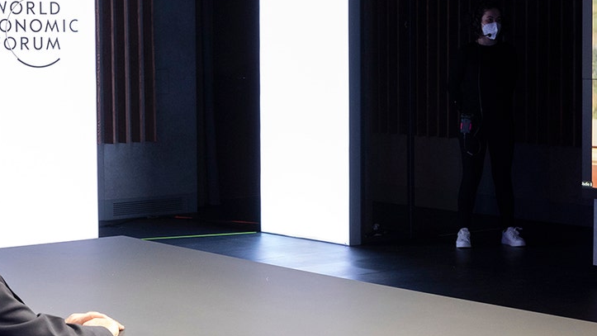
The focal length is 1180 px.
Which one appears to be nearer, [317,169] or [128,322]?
[128,322]

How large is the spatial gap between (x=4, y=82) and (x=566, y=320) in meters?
4.77

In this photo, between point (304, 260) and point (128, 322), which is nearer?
point (128, 322)

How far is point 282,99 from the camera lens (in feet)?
28.0

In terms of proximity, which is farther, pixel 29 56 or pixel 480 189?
pixel 480 189

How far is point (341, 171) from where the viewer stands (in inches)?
321

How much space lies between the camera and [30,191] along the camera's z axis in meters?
7.06

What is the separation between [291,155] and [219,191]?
1.39m

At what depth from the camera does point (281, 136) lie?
28.0ft

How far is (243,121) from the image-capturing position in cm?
939

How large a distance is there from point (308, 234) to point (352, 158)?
29.3 inches

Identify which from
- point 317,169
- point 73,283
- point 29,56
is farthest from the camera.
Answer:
point 317,169

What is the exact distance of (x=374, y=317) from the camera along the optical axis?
9.63ft

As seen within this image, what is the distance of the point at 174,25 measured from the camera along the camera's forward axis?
9.39m

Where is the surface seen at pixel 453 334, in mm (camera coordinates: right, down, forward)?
(364, 391, 2755)

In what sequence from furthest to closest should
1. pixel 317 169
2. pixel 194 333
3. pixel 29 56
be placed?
pixel 317 169 → pixel 29 56 → pixel 194 333

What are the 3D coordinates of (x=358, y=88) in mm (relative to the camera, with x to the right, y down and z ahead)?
(413, -542, 8086)

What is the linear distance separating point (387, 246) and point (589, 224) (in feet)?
5.85

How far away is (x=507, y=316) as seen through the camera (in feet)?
9.74

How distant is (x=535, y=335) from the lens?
2746 millimetres

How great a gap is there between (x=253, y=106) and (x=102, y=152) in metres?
1.22

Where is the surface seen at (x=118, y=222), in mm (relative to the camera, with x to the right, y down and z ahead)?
(-1402, 425, 9267)

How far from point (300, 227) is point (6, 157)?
7.81 ft
